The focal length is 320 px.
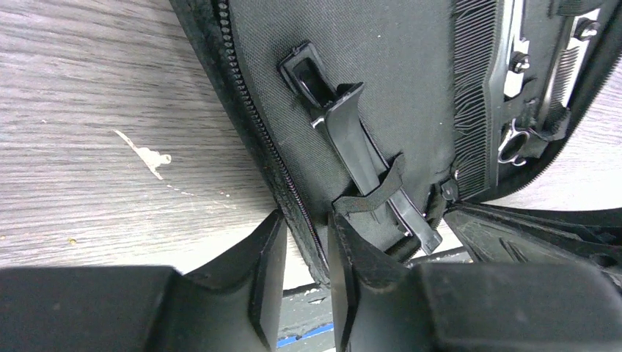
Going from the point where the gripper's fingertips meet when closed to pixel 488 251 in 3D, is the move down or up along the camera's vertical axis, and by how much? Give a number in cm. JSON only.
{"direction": "down", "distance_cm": 3.1}

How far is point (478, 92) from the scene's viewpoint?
0.15m

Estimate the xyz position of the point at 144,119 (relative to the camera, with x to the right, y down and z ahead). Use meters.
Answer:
(-0.052, -0.018, 0.098)

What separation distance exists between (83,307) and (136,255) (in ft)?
0.37

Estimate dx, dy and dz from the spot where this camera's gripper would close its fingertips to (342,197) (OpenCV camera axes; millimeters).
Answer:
(18, -8, 2)

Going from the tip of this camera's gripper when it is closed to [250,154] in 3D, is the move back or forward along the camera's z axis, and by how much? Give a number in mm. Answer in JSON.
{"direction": "back", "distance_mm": 28}

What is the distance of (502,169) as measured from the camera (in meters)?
0.21

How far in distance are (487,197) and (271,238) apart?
17.3cm

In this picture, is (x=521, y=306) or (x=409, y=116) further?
(x=409, y=116)

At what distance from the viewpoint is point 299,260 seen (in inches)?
7.41

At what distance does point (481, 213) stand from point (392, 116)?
0.10 m

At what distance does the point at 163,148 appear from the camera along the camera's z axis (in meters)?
0.11

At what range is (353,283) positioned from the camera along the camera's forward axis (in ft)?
0.23

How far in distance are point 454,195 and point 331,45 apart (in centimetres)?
13.9

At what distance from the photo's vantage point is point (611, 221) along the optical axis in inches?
7.20

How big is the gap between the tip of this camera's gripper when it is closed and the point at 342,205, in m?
0.02

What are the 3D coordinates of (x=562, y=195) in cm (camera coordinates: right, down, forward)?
(28.9, 2.2, 36.0)

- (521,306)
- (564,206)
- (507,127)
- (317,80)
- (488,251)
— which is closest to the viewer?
(521,306)

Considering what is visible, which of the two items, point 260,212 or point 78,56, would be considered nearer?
point 78,56

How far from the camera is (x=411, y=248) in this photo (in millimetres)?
210

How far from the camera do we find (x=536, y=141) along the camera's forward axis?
199 millimetres

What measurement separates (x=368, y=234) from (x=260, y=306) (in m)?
0.12

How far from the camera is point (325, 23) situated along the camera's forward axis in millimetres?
102

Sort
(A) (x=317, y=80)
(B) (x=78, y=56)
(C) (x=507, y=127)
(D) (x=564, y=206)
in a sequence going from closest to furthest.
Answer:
1. (B) (x=78, y=56)
2. (A) (x=317, y=80)
3. (C) (x=507, y=127)
4. (D) (x=564, y=206)

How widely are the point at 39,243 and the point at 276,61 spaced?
0.10 m

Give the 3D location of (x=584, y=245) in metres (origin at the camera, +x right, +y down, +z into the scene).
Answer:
(0.148, 0.037, 0.169)

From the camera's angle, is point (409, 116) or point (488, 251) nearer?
point (409, 116)
